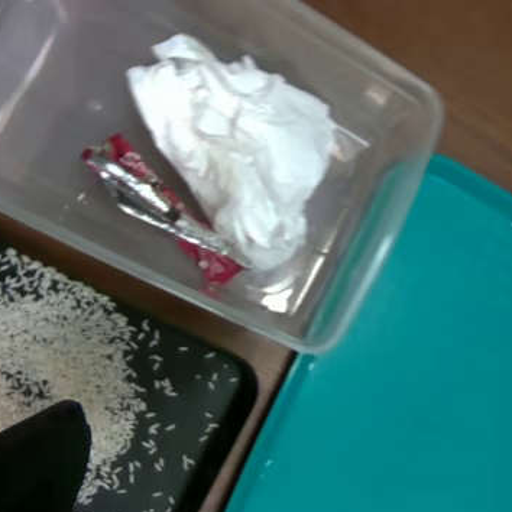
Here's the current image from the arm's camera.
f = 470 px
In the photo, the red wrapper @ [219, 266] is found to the left of the gripper.
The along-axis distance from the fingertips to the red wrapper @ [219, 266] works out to 237 mm.
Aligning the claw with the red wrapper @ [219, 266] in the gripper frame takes 71 mm to the left and 83 mm down.
